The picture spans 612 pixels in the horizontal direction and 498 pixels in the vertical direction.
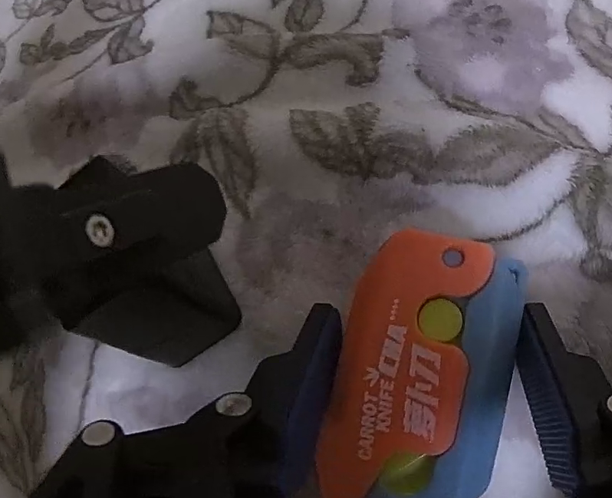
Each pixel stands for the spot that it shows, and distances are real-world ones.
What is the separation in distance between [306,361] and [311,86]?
0.316 feet

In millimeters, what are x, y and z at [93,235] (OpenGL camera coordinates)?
(-44, 2, -91)

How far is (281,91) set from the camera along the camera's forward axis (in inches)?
6.19

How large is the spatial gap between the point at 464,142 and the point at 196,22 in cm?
12.9

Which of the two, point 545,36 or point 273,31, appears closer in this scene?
point 545,36

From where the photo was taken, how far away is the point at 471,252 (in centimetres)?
10.5

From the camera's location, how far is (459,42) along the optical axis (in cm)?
14.5

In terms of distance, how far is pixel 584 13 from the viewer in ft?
0.448

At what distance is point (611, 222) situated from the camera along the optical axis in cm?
10.7

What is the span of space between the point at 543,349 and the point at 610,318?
1.43 inches

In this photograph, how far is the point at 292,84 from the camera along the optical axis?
15.7 centimetres

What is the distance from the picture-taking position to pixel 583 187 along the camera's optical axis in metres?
0.111

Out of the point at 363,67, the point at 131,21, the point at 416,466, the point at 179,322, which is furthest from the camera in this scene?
the point at 131,21

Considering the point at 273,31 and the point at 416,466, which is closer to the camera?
the point at 416,466

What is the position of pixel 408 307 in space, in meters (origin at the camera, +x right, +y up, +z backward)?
(0.023, -0.013, -0.105)

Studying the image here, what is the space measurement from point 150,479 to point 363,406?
0.048 metres

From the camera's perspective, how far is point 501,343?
100mm

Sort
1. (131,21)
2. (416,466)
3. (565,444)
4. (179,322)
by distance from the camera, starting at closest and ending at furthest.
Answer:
(565,444) → (416,466) → (179,322) → (131,21)

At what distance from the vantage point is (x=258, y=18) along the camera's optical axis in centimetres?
17.5

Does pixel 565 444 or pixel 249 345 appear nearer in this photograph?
pixel 565 444

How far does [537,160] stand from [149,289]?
0.106 meters

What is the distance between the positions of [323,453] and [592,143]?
0.384 ft

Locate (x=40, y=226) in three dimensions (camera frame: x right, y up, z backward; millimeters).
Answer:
(-54, 3, -84)
